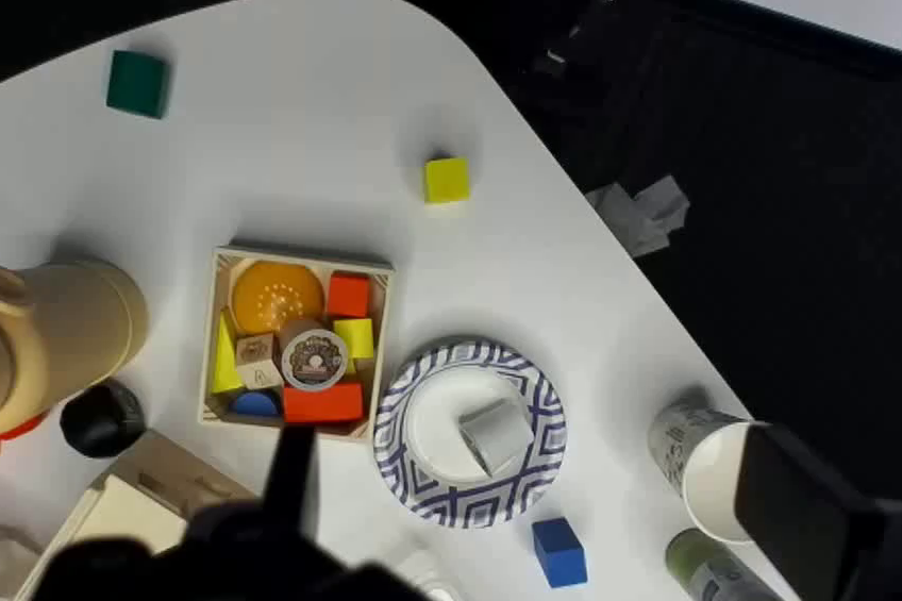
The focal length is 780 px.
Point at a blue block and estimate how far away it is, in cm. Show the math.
Position in the image: (560, 552)
Edges: (552, 520), (566, 585)
Size in the image = √((566 − 552)² + (585 − 520)²) = 66 px
Actual size ≈ 5.5 cm
Depth = focal length × actual size ÷ size in the image = 780 × 5.5 ÷ 66 = 65.0 cm
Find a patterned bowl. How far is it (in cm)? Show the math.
Position in the image: (465, 502)
Edges: (401, 502), (535, 367)
Size in the image = √((535 − 401)² + (502 − 367)²) = 190 px
Actual size ≈ 15.0 cm
Depth = focal length × actual size ÷ size in the image = 780 × 15.0 ÷ 190 = 61.6 cm
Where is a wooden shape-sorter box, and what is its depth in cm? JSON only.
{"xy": [233, 257], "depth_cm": 59.6}
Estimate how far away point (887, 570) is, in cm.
9.9
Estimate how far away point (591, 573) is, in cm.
67.7
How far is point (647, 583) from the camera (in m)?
0.679
